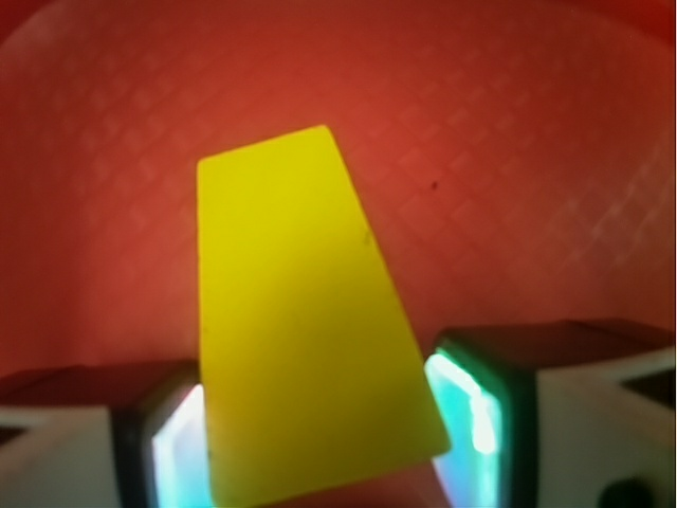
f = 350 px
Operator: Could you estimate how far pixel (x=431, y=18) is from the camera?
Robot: 8.8 centimetres
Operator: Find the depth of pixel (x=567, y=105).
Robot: 8.5 centimetres
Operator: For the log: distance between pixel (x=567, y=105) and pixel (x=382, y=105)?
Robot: 4.9 centimetres
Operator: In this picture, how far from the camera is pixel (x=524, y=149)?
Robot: 8.2 centimetres
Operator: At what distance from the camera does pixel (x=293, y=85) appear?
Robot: 8.3 centimetres
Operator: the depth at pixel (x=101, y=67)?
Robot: 8.3 centimetres
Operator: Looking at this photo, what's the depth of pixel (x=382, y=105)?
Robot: 8.3 centimetres
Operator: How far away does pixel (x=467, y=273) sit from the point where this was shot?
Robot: 7.6 centimetres
